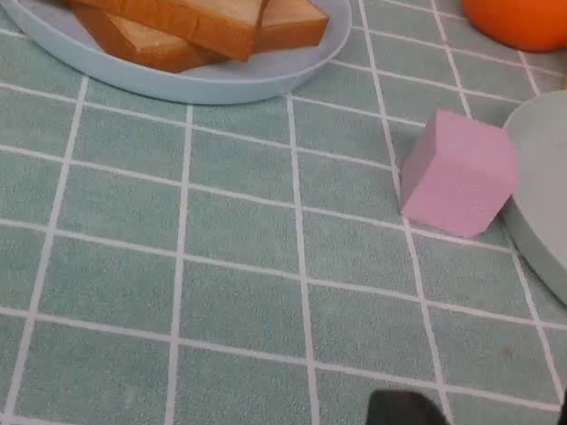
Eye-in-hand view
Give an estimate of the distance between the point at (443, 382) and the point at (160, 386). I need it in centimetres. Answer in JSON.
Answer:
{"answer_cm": 9.8}
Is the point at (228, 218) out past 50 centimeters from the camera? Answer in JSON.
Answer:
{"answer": false}
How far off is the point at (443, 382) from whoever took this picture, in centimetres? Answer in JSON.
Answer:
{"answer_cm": 28.2}
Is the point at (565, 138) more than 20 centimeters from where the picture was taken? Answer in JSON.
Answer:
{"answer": true}
